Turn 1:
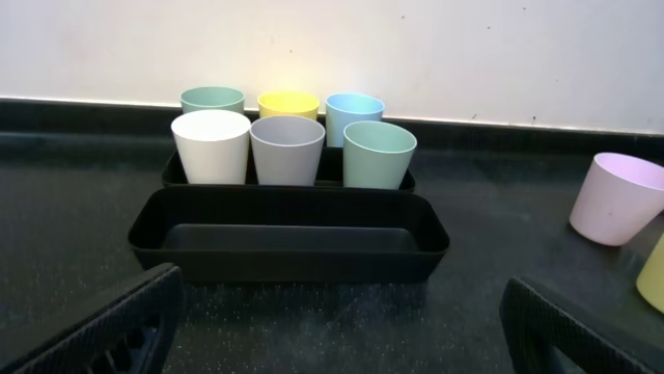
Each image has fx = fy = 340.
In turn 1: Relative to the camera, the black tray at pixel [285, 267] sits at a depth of 271 mm.
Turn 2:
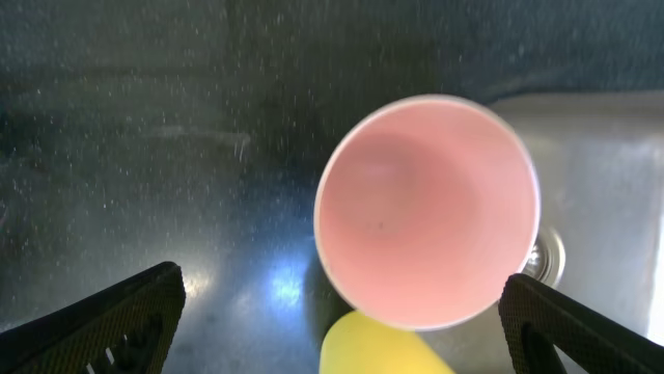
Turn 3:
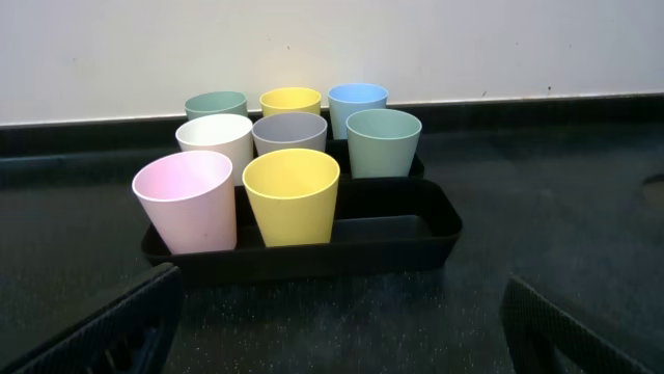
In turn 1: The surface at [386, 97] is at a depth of 498 mm.
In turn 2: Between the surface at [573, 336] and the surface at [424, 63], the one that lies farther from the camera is the surface at [424, 63].
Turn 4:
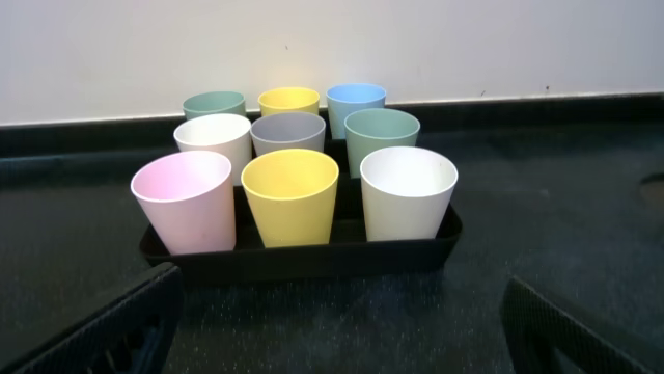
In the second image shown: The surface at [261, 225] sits 187 mm from the camera.
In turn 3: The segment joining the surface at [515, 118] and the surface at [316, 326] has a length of 448 mm.
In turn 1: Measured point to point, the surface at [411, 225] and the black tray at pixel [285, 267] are 144 mm apart.
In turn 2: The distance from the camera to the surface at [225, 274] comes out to 187 mm.
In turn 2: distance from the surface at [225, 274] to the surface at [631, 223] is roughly 255 mm
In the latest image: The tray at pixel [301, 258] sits 268 mm from the camera.
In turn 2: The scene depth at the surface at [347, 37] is 181 mm.
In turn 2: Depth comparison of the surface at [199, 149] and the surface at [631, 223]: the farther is the surface at [631, 223].
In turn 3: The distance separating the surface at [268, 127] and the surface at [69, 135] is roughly 336 mm.
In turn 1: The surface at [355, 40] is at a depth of 455 mm.
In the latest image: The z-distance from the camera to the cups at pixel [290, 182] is 307 mm.
